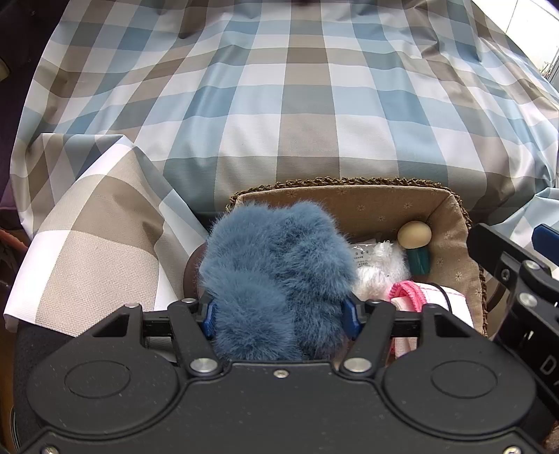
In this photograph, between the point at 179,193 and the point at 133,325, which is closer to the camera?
the point at 133,325

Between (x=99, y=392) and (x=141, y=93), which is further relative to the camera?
(x=141, y=93)

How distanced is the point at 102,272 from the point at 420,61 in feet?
1.668

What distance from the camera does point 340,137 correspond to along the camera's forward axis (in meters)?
0.263

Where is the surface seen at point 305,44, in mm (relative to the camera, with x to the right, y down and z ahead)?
(41, -310, 364)

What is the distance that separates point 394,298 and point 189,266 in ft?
0.567

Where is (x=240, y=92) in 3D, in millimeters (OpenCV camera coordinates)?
(-52, -176, 305)

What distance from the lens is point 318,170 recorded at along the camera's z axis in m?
0.252

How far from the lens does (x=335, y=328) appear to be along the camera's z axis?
0.109 m

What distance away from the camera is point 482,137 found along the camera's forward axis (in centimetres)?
26.0

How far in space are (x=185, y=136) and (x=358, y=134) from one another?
19.7cm

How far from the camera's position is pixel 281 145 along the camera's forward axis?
0.263m

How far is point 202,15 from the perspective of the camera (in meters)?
0.409

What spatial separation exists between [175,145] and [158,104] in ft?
0.344

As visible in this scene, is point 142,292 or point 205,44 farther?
point 205,44

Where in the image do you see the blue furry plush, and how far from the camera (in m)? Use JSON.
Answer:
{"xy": [279, 275], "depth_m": 0.116}

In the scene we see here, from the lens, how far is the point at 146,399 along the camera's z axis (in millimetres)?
42

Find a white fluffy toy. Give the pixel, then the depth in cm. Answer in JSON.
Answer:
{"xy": [382, 269], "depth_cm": 22.9}

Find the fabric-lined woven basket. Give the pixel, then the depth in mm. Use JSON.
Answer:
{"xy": [454, 251], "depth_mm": 218}

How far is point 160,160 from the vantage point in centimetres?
26.7
